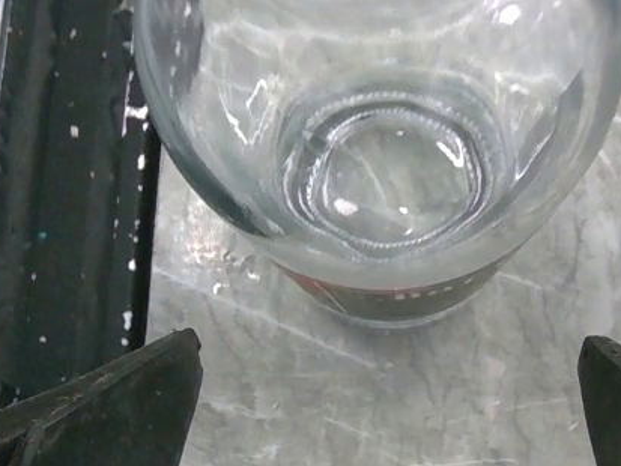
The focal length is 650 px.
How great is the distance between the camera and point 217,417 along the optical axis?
0.243 metres

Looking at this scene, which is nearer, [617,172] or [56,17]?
[617,172]

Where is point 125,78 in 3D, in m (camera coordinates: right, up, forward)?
(-0.072, 0.061, 0.276)

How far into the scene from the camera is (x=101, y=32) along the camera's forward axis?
282 millimetres

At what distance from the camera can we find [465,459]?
0.746 feet

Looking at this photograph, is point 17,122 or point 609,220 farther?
point 17,122

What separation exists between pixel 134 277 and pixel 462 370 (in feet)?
0.420

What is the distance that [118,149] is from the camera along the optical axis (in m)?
0.270

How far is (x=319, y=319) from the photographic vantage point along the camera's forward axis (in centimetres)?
24.6

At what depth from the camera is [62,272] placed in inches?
10.29

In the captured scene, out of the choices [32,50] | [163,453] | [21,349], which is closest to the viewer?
[163,453]

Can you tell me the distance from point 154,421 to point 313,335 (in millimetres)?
119

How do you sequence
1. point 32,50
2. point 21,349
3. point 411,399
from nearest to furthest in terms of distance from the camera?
point 411,399, point 21,349, point 32,50

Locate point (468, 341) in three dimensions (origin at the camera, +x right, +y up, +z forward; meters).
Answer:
(0.059, -0.041, 0.236)

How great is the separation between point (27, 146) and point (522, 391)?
212mm

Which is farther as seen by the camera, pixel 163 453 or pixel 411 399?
pixel 411 399

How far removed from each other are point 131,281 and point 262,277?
0.161ft

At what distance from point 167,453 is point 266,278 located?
0.120m

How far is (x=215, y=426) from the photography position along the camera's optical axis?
0.243 m

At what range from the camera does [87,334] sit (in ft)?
0.837

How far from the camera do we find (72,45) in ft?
0.926

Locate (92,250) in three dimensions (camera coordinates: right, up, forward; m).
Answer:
(-0.081, -0.007, 0.262)

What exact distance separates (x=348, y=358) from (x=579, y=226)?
0.102 meters
